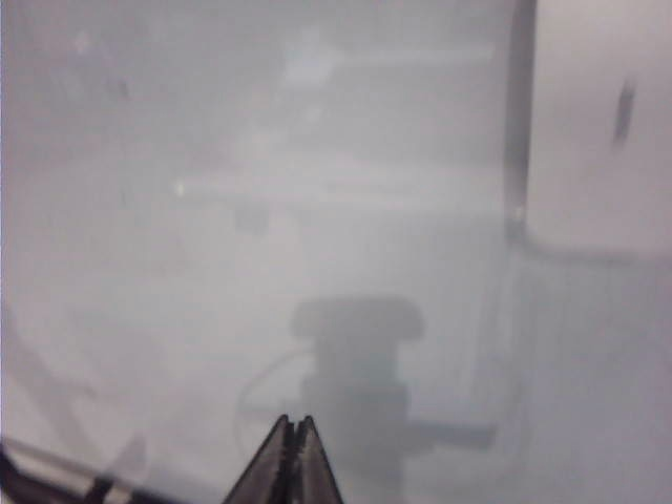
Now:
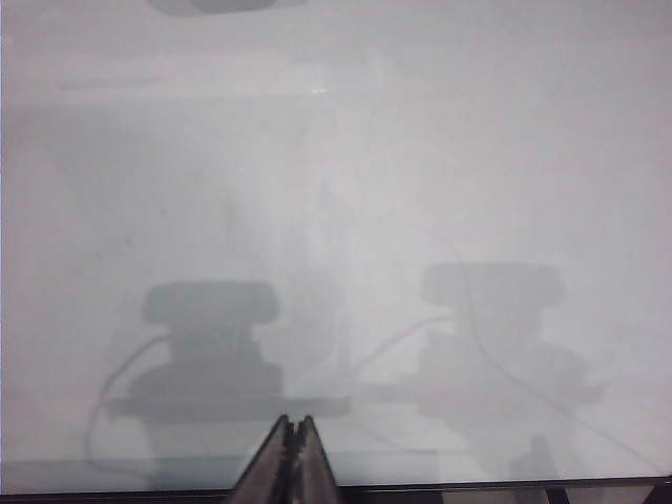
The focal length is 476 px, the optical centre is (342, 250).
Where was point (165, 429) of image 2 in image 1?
out of view
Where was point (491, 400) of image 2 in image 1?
out of view
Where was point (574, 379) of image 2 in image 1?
out of view
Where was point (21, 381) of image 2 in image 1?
hidden
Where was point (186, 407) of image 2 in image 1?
out of view
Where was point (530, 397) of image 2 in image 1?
out of view
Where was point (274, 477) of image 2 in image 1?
on the gripper
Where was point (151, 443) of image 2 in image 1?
out of view
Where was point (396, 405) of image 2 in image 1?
out of view
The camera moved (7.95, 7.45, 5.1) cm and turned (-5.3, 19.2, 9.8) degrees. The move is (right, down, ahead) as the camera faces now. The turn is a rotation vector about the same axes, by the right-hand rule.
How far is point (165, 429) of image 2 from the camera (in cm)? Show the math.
In image 1: out of view, so can't triangulate
Estimated depth ≈ 29.8 cm
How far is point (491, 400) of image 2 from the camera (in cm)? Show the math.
In image 1: out of view, so can't triangulate
Estimated depth ≈ 29.9 cm
